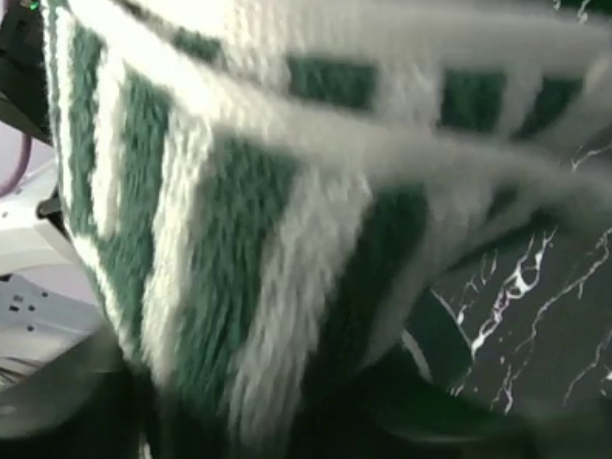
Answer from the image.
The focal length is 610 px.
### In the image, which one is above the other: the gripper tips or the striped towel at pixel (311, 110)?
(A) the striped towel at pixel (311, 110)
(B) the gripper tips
A

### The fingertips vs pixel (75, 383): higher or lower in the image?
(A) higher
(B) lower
A

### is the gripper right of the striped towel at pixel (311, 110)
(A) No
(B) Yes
A

